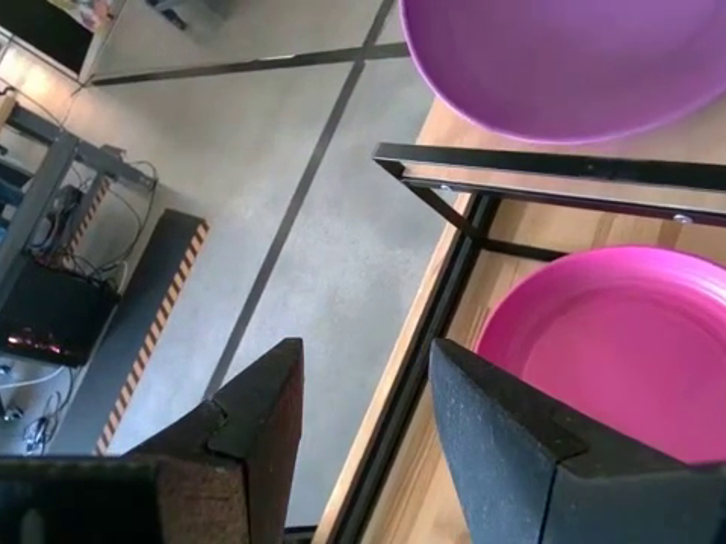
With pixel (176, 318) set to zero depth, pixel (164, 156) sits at 2 feet.
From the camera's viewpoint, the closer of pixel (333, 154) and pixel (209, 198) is pixel (333, 154).
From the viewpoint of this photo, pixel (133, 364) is 8 feet away.
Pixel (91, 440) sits 8 feet from the camera.
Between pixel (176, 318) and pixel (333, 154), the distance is 3 feet.
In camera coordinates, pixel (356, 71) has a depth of 7 feet.
